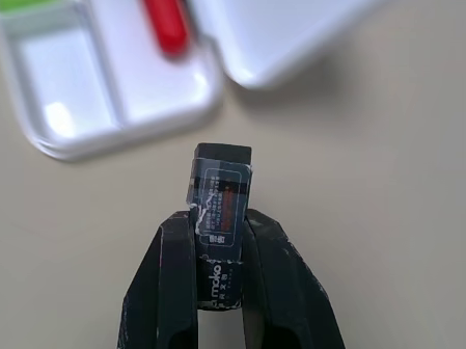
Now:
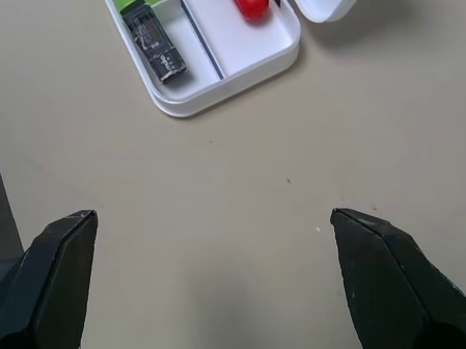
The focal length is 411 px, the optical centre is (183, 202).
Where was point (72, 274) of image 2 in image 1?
on the gripper
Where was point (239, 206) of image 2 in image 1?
[118, 283]
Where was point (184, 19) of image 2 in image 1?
[81, 32]
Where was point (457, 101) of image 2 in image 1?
[363, 195]
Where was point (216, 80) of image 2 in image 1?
[111, 124]
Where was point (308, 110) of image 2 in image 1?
hidden
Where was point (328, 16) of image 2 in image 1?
[256, 79]
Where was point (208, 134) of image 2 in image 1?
[93, 187]
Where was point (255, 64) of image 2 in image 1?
[162, 115]
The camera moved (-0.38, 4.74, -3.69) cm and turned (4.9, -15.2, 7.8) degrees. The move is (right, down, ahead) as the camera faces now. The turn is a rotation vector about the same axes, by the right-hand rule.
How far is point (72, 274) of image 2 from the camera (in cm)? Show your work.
Same point in image 1: it moves with the camera, so can't triangulate
Depth by eye ≈ 9.8 cm
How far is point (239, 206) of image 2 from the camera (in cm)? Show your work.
Same point in image 1: (118, 283)
Lens distortion: small
Corrected for the turn = (118, 283) rotated by (-4.9, 15.2, -7.8) degrees = (242, 321)
Shift in y = 321 - 206 = 115 px
Pixels from centre = 321 - 202 = 119 px
Depth = (focal length * move down - pixels from centre * move ahead) / shift = (411 * 4.74 - 119 * (-3.69)) / 115 = (1948.14 - (-439.11)) / 115 = 2387.25 / 115 = 20.8 cm
